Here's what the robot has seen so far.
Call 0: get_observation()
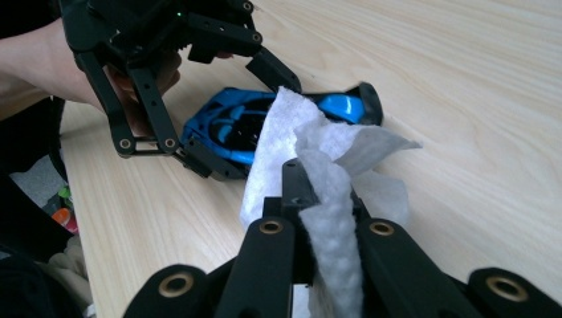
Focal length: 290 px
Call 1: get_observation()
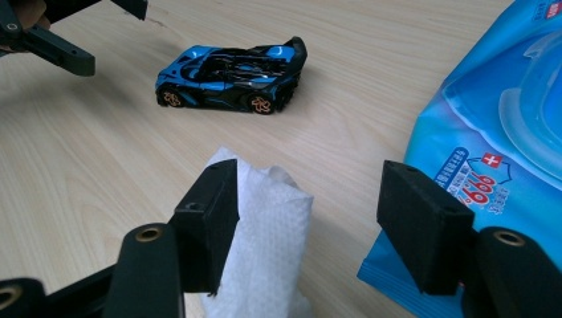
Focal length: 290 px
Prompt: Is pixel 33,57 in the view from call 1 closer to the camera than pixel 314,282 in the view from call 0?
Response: no

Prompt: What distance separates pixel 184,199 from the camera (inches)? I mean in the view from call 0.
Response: around 8.2 inches

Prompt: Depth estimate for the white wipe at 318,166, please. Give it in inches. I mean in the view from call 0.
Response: around 3.5 inches

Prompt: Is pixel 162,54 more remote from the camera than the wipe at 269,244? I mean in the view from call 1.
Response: yes

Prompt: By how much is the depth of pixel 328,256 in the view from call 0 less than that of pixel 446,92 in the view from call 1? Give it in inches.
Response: 3.8 inches

